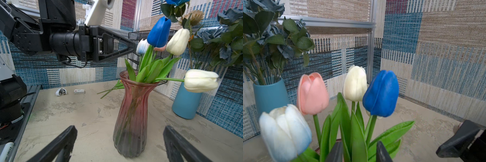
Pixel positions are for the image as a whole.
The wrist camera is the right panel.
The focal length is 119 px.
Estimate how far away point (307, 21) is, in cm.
45.2
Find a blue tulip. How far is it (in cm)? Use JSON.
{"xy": [380, 93], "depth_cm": 11.2}
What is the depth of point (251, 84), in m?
0.428
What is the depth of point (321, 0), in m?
0.519
